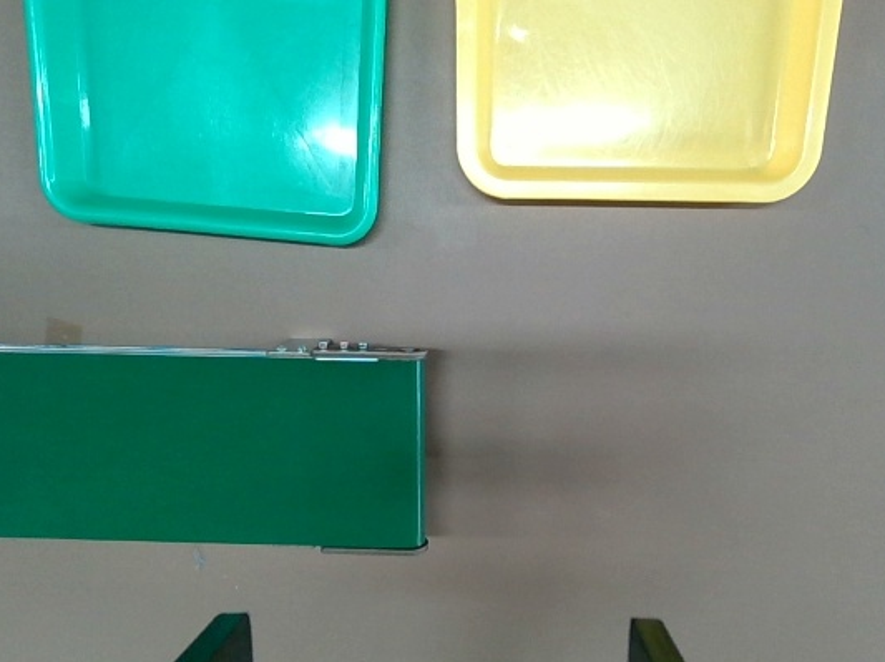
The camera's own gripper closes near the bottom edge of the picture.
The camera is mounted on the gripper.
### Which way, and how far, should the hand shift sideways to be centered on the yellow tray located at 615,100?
109 millimetres to the right

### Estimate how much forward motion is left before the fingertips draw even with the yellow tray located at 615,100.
346 millimetres

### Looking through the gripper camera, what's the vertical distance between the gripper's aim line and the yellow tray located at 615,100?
247 millimetres up

